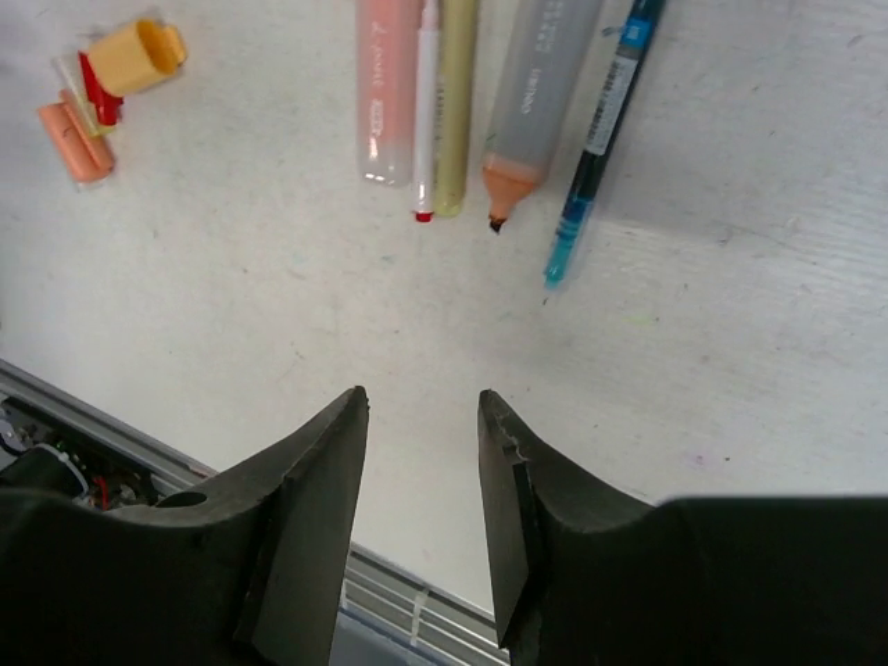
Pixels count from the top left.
- Pick whichever of the pink highlighter at <386, 21> and the yellow pen at <458, 138> is closer to the fingertips.
- The yellow pen
- what is distance of the blue pen at <605, 110> to the camera
- 17.5 cm
- Operator question: is the blue pen at <605, 110> on the right of the gripper? (yes/no)
- Yes
